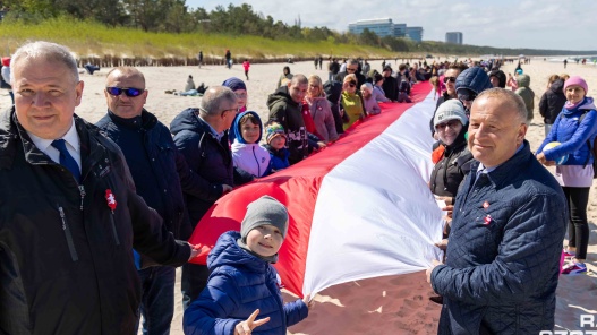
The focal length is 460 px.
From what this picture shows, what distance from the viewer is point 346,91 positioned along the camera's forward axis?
7.26 metres

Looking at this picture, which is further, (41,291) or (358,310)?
(358,310)

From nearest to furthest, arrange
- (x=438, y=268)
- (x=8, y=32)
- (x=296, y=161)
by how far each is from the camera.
1. (x=438, y=268)
2. (x=296, y=161)
3. (x=8, y=32)

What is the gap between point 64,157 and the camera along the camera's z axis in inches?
64.6

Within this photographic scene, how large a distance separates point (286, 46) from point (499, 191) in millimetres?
58963

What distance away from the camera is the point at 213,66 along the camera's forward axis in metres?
35.6

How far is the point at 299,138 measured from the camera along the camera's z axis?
15.9 ft

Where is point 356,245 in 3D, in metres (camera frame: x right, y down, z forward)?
(0.36, 0.48, 2.86)

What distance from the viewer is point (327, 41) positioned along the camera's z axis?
75.0 m

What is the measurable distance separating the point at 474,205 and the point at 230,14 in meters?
67.2

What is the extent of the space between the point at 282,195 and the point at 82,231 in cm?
186

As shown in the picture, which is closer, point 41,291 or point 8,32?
point 41,291

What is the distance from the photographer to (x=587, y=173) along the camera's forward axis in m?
4.10

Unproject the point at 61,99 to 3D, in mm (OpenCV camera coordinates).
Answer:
(-808, -234, 1591)

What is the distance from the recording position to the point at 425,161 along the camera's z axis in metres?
4.74

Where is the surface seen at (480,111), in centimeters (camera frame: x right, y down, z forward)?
(79, -24, 197)

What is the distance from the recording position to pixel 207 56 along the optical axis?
38.8 m

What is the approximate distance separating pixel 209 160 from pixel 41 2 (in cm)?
5181

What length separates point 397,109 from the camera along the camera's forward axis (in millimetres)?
8264

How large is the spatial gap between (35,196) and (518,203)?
1.73 metres

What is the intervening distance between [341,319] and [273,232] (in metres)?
1.89

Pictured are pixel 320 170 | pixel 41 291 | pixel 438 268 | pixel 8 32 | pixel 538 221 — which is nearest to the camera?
pixel 41 291

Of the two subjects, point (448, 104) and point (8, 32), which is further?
point (8, 32)
